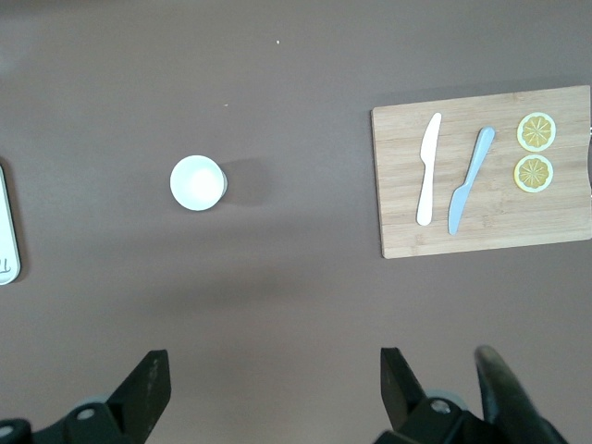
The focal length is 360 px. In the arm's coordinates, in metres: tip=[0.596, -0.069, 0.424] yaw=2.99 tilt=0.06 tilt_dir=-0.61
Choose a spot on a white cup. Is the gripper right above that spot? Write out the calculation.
White cup: pixel (198, 180)
Going straight down, the gripper lands at: (302, 236)
Gap right in the image ≈ -0.148 m
Gap up in the image ≈ 0.090 m
Image right, in the arm's axes = (cos(yaw), sin(yaw)) = (cos(2.99), sin(2.99)) = (-0.989, 0.151)
Image up, in the arm's axes = (-sin(yaw), cos(yaw)) = (-0.151, -0.989)
Move = gap right × image right + gap up × image up = -0.148 × (-0.989, 0.151) + 0.090 × (-0.151, -0.989) = (0.133, -0.111) m
Goal = tip + move = (0.596, -0.069) + (0.133, -0.111) = (0.729, -0.180) m
Distance to move = √(0.133² + (-0.111)²) = 0.173 m
Lined up (within 0.02 m)? 0.173 ≥ 0.02, so no
